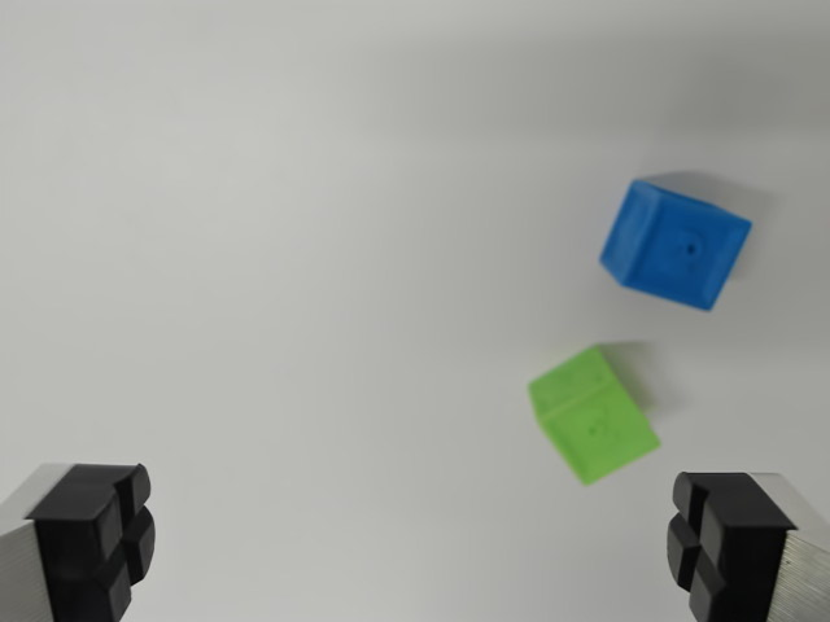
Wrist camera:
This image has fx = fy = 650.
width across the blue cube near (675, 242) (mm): 72
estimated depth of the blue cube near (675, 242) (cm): 36
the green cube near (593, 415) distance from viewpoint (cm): 40
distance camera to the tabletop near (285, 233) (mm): 421
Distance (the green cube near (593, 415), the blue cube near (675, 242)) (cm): 11
